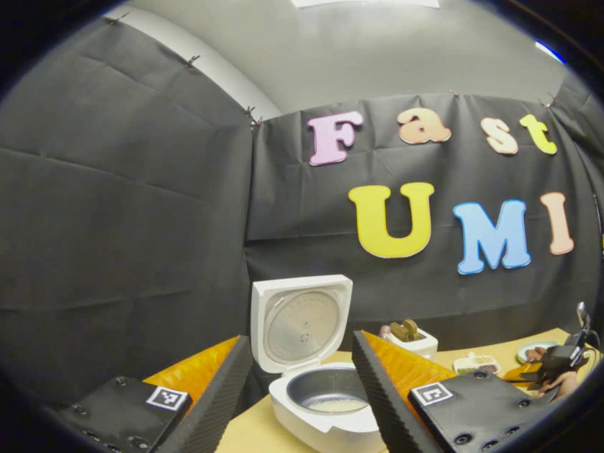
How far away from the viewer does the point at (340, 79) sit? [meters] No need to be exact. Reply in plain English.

The point at (340, 79) lies at roughly 2.21 meters from the camera.

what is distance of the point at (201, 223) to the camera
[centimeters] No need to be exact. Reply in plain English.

The range from the camera to the point at (201, 223) is 88 centimeters.

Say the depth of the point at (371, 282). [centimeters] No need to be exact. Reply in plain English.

The z-distance from the camera to the point at (371, 282) is 88 centimeters.

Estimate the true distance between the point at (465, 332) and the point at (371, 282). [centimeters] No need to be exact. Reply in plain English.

Straight-line distance, the point at (465, 332) to the point at (371, 282): 50 centimeters.

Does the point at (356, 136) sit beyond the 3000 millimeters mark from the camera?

no

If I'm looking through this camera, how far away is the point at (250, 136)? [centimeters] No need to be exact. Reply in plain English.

Relative to the camera, the point at (250, 136) sits at a depth of 133 centimeters.

